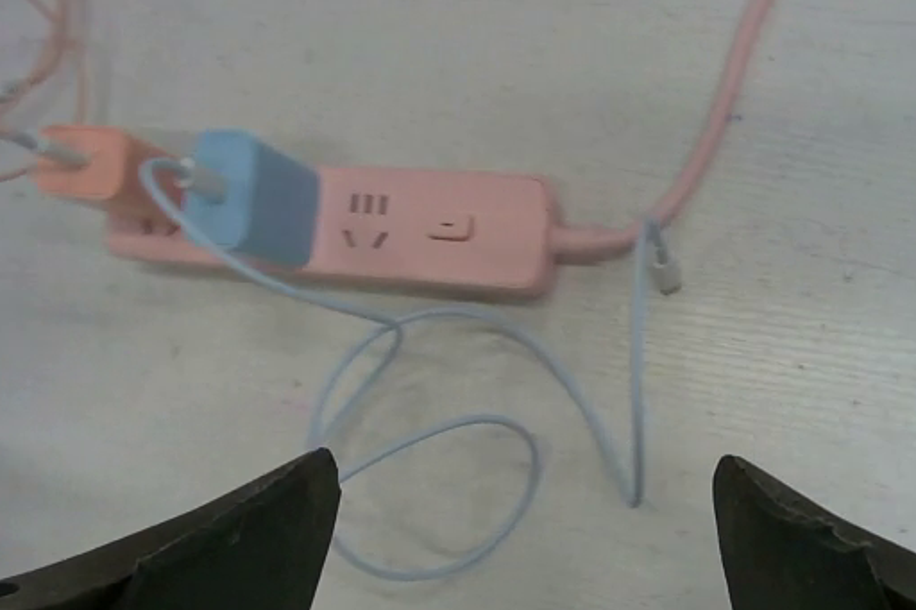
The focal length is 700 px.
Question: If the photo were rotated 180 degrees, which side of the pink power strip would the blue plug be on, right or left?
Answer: right

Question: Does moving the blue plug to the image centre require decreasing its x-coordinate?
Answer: no

